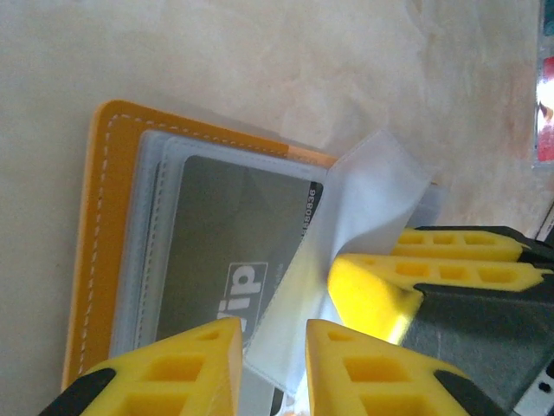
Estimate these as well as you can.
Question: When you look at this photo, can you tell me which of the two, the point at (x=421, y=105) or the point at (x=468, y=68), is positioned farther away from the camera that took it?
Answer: The point at (x=468, y=68)

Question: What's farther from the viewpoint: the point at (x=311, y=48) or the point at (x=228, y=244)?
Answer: The point at (x=311, y=48)

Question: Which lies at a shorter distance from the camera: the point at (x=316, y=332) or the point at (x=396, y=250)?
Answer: The point at (x=316, y=332)

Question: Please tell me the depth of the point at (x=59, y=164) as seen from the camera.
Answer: Approx. 8 cm

